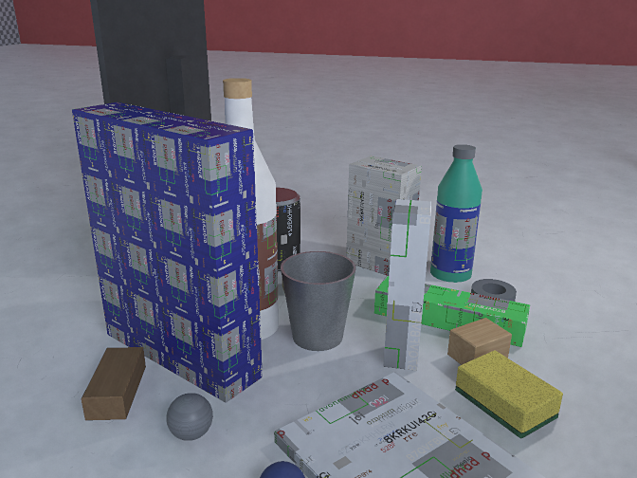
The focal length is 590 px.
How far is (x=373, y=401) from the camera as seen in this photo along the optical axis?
58.4 cm

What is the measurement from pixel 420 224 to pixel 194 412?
27.9 centimetres

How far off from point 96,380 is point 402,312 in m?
0.321

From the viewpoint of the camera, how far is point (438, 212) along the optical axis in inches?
32.64

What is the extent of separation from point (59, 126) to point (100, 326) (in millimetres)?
1215

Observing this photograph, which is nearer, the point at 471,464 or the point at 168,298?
the point at 471,464

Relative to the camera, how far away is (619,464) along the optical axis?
52.6cm

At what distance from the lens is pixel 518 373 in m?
0.598

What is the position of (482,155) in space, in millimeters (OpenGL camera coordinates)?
(421, 215, -1495)

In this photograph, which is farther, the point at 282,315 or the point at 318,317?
the point at 282,315

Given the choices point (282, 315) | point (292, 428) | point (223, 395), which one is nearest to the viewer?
point (292, 428)

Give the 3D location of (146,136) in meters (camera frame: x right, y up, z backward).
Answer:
(-0.159, 0.095, -0.542)

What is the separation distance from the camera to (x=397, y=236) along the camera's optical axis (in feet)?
1.949

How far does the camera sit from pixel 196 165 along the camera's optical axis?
0.510 meters

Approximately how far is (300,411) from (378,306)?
0.212 m

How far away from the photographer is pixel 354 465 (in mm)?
507

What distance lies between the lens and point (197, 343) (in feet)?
1.960
